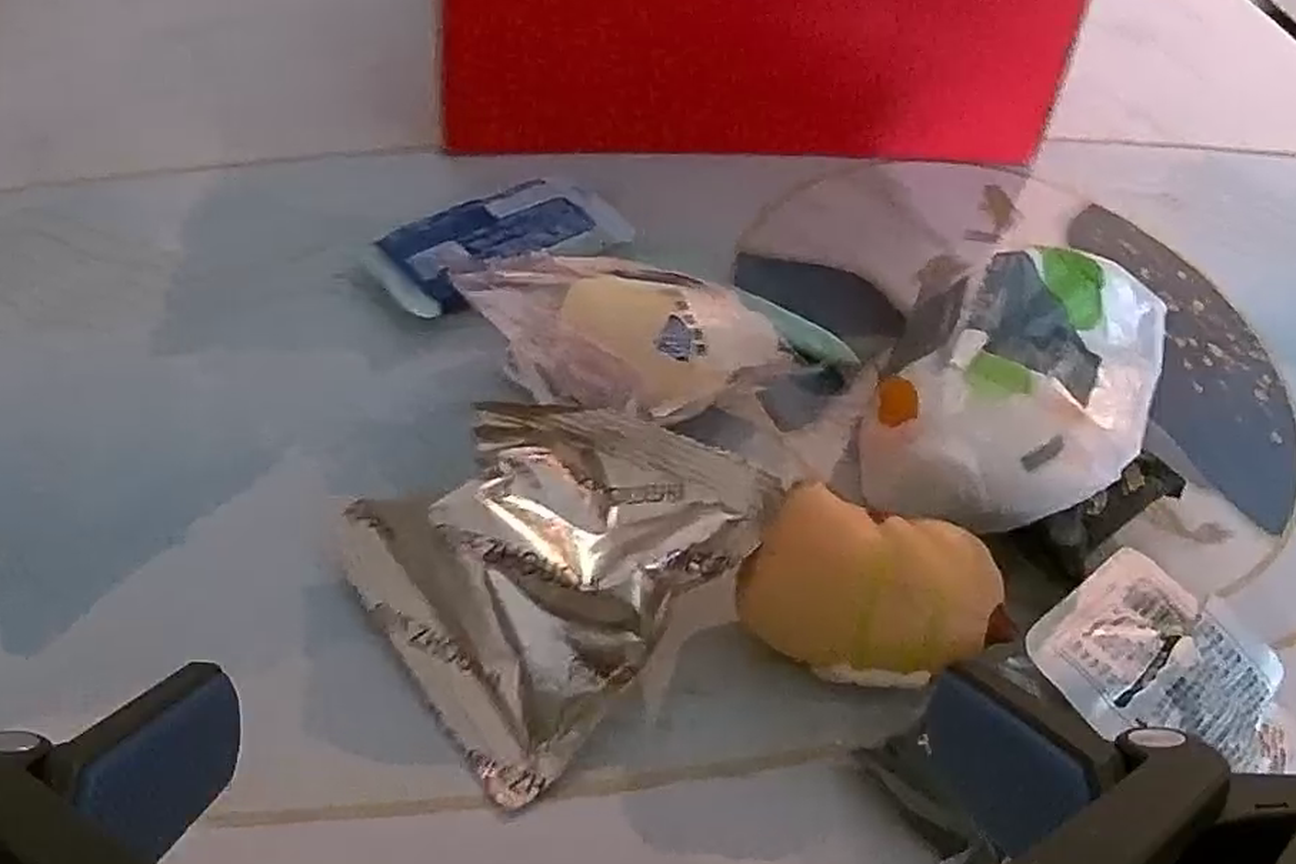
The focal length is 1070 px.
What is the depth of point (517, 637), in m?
0.27
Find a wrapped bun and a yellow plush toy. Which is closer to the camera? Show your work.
Wrapped bun: pixel (627, 339), depth ~ 31.1 cm
Yellow plush toy: pixel (870, 581), depth ~ 26.2 cm
Compare the depths: 26.2 < 31.1
Answer: yellow plush toy
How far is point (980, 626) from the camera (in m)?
0.27
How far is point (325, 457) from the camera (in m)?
0.34
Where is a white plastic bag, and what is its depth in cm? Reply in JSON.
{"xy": [1028, 382], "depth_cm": 28.7}
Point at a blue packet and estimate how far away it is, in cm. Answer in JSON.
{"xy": [499, 232], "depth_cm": 39.3}
